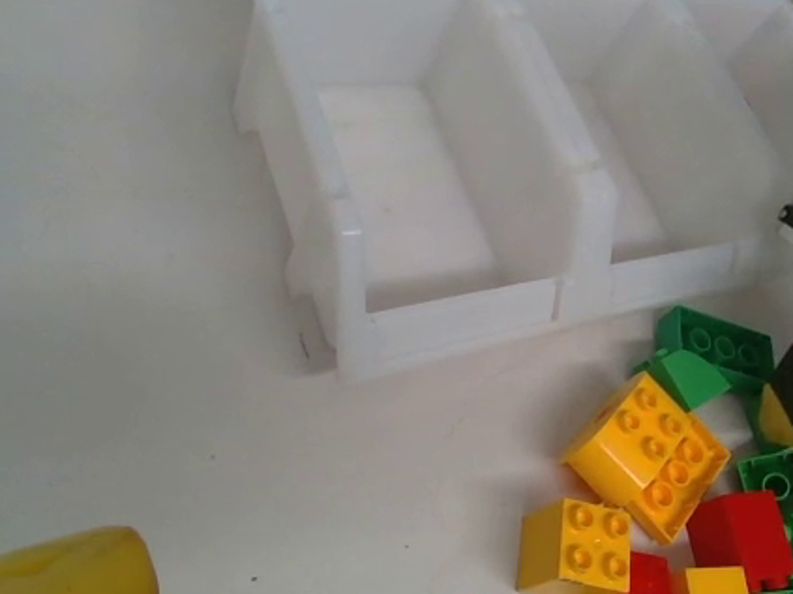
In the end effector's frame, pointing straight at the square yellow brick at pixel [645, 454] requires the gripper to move down.
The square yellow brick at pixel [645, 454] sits 23.5 cm from the gripper's fingertips.
